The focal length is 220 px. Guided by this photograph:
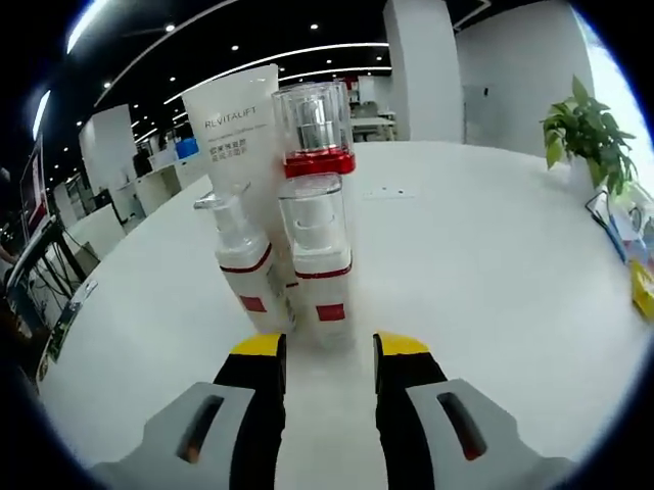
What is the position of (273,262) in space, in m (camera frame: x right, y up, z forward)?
(-0.036, -0.014, 0.136)

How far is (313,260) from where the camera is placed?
0.10m

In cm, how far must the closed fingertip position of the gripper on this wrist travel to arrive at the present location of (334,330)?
0.9

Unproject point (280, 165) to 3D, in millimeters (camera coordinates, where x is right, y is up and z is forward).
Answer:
(-28, 43, 117)

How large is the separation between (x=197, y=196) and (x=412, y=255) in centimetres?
58.4

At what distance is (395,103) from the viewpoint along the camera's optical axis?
2.30 m

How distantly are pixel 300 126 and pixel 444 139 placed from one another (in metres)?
2.64

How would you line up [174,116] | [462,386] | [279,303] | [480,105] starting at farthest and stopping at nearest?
[174,116] → [480,105] → [279,303] → [462,386]

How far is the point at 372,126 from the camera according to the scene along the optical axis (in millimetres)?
2019

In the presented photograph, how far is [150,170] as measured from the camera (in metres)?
2.44

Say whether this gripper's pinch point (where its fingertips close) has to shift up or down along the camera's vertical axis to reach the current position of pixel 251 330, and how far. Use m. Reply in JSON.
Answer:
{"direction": "down", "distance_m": 0.023}

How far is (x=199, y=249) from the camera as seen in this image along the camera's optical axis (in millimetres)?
293

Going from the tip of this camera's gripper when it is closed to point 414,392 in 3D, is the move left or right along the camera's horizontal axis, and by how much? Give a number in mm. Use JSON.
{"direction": "right", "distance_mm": 18}

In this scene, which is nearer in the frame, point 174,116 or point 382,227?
point 382,227

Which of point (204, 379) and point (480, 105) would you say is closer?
point (204, 379)

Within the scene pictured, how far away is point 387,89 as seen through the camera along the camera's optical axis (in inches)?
187.64

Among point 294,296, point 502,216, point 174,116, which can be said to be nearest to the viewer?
point 294,296

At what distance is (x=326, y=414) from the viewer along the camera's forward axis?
107mm

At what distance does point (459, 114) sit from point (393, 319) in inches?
106.59

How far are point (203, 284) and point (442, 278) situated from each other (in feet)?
0.87

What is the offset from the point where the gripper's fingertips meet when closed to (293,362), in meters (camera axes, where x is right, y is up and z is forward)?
(-0.038, -0.036, 0.015)

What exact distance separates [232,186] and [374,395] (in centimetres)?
15.9

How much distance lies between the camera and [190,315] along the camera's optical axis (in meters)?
0.19

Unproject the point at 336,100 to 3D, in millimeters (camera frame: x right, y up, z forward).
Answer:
(4, 70, 92)

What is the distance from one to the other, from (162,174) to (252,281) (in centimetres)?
392.1

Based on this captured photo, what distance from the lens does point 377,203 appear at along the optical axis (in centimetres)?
34.0
